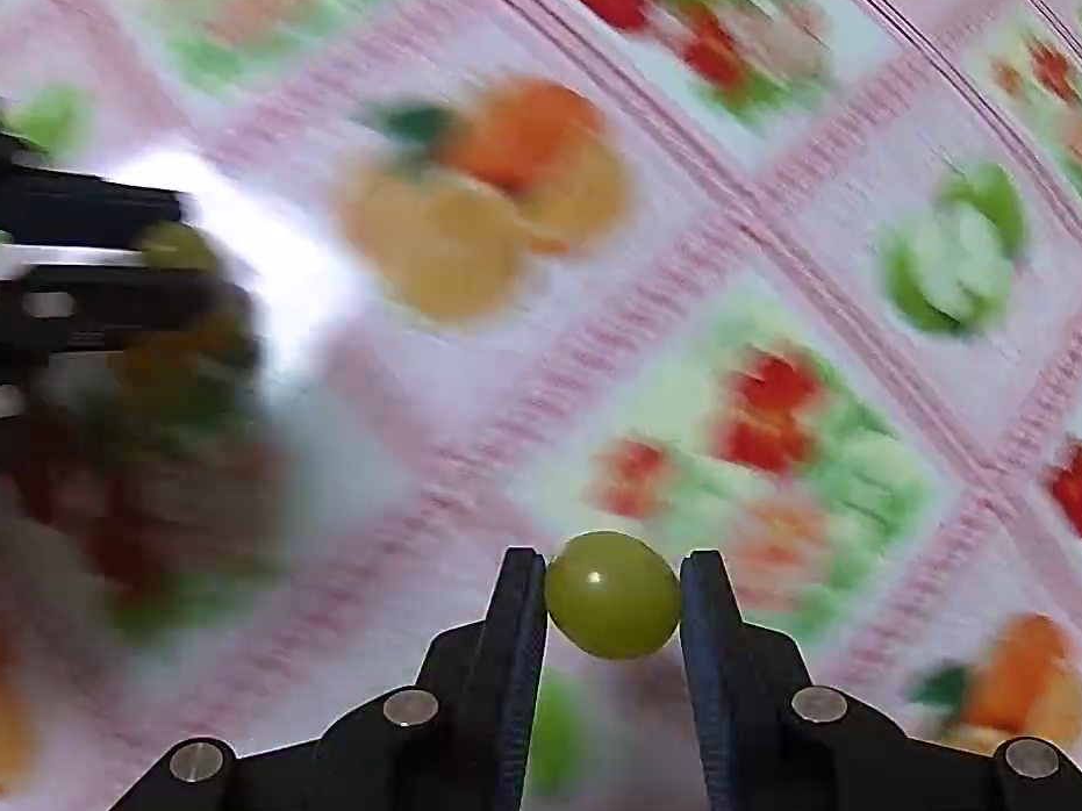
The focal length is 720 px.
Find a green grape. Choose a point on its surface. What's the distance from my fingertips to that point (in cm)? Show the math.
Where the fingertips would meet: pixel (613, 584), depth ≈ 12.9 cm
Green grape: pixel (610, 591), depth ≈ 11.6 cm
Ahead = object depth − fingertip depth = 11.6 − 12.9 = -1.3 cm
Right of the fingertips ≈ -0.1 cm
Down from the fingertips ≈ -0.2 cm
Total distance = √(ahead² + right² + down²) = √((-1.3)² + (-0.1)² + (-0.2)²) = 1.3 cm
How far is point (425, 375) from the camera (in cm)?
20.0
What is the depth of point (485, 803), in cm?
6.7
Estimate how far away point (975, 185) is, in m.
0.253
